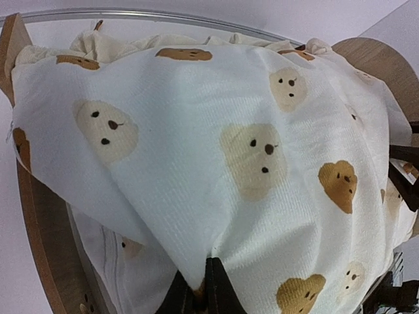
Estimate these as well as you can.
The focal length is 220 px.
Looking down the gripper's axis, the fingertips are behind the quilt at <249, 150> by 5.0 cm.
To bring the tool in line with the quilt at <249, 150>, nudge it right.
